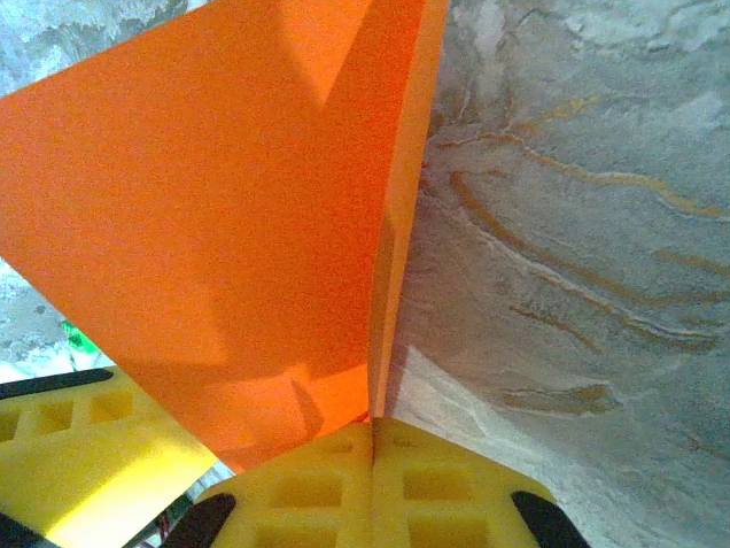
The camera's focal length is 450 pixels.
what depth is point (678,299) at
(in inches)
Approx. 2.7in
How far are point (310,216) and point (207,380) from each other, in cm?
Approx. 4.7cm
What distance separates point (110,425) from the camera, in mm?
Approx. 111mm
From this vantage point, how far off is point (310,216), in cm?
Approx. 9.0cm
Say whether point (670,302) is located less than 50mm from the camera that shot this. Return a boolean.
False
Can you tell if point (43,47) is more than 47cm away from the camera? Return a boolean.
False
